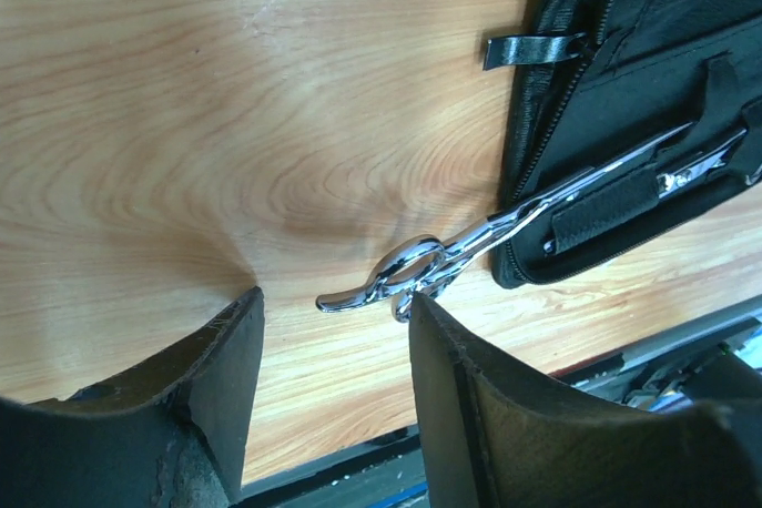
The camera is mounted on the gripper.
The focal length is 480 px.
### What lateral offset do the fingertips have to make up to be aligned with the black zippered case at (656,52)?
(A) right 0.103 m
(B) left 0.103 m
A

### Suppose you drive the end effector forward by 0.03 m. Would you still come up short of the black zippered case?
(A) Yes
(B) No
A

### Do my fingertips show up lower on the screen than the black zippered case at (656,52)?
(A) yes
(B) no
A

